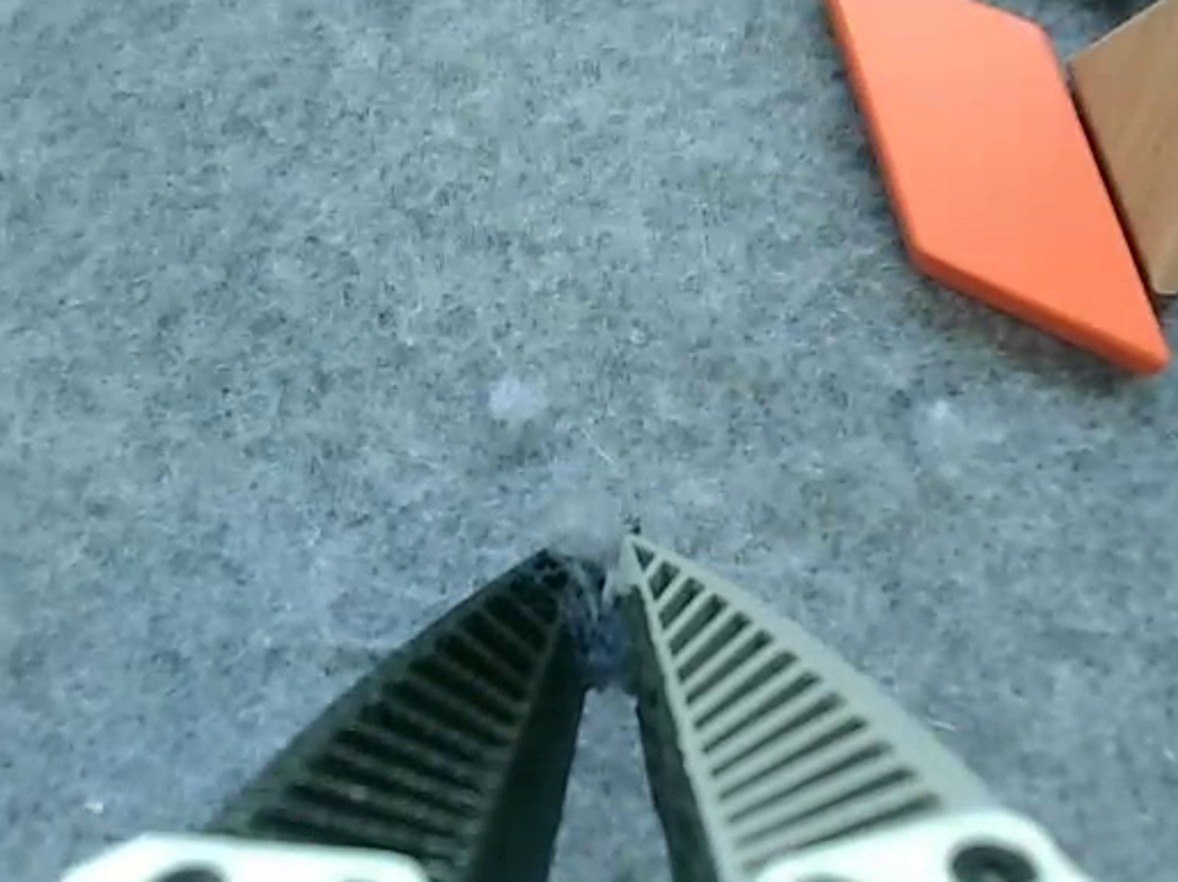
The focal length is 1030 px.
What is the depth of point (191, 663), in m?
0.160
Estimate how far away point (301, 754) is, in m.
0.092
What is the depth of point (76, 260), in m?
0.178
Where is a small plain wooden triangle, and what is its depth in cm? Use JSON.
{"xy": [1174, 90], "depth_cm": 13.4}
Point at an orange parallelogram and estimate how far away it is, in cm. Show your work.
Location: (1007, 216)
Endpoints: (889, 195), (1080, 123)
Size in pixels = sqrt((1080 - 889)**2 + (195 - 123)**2) = 204 px
Actual size ~ 2.6 cm
Depth = focal length * actual size / size in pixels = 1030 * 2.6 / 204 = 13.1 cm
